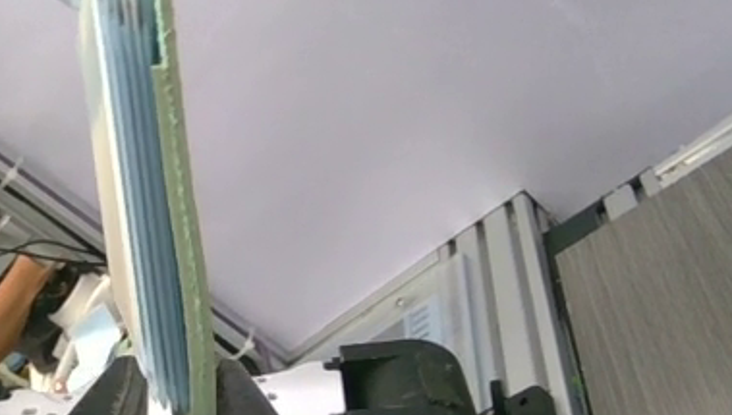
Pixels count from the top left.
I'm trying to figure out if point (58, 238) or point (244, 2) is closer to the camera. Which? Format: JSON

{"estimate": "point (244, 2)"}

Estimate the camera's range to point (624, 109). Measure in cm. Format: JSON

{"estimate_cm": 69.0}

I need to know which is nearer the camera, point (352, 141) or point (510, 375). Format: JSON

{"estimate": "point (510, 375)"}

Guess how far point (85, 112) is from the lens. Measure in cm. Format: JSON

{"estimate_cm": 68.5}

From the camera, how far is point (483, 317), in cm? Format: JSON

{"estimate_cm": 66.0}

